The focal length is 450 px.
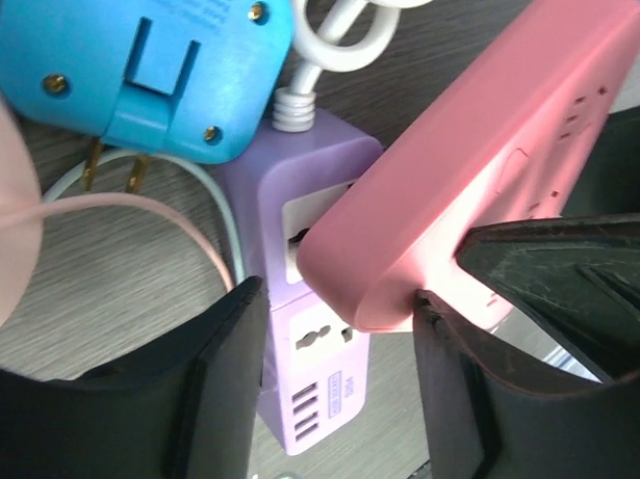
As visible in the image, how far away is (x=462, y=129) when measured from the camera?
0.13 meters

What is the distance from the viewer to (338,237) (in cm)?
13.3

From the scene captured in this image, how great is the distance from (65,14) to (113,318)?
10.0 centimetres

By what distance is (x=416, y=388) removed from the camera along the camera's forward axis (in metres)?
0.34

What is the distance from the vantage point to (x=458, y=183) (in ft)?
0.41

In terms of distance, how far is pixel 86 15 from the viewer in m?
0.10

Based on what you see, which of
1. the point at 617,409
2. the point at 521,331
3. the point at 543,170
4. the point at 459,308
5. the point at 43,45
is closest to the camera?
the point at 617,409

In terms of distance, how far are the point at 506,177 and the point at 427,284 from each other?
4.2cm

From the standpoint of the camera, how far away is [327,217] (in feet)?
0.45

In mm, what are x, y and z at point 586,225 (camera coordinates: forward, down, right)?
(128, -4, 79)

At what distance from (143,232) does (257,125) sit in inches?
2.08

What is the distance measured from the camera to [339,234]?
0.436 feet

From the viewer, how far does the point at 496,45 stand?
0.14 m

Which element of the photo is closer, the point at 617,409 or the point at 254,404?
the point at 617,409

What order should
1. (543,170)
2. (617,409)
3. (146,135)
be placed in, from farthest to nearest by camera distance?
(543,170) > (146,135) > (617,409)

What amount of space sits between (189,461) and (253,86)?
9.7cm

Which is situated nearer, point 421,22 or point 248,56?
point 248,56

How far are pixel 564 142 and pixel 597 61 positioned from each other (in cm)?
2.7

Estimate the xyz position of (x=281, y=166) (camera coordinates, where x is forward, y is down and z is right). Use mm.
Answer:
(133, -21, -11)

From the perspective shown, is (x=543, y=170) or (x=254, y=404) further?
(x=543, y=170)

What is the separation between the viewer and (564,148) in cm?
14.9

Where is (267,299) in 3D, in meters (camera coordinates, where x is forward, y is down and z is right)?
(0.149, 0.020, -0.017)

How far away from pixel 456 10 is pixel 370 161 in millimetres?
84
